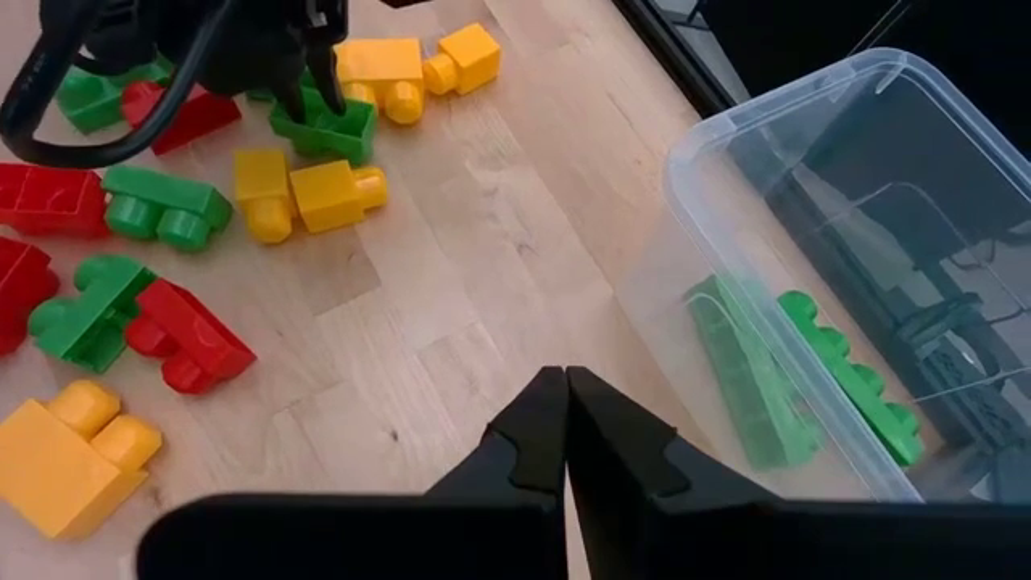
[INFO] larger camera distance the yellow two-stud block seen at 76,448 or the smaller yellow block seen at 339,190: the smaller yellow block
